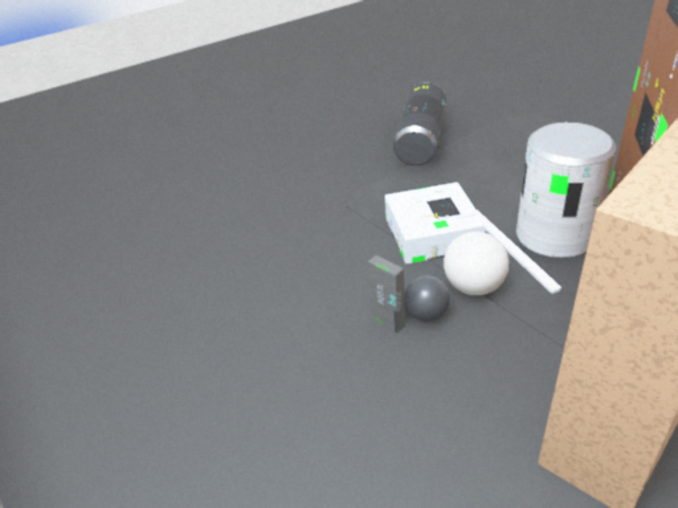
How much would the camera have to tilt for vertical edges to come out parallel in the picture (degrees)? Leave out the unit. 39
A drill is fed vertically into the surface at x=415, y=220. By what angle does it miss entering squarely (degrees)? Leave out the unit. 0
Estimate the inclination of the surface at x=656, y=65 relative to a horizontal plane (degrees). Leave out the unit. 90
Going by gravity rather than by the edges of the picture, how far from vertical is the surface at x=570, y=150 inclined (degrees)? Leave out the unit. 90
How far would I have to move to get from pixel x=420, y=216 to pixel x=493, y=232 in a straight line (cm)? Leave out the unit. 8
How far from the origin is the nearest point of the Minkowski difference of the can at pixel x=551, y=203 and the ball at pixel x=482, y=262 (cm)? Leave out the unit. 5
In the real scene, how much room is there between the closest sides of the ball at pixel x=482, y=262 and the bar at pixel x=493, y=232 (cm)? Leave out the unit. 3
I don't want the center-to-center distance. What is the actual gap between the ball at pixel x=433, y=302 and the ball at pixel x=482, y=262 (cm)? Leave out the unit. 1
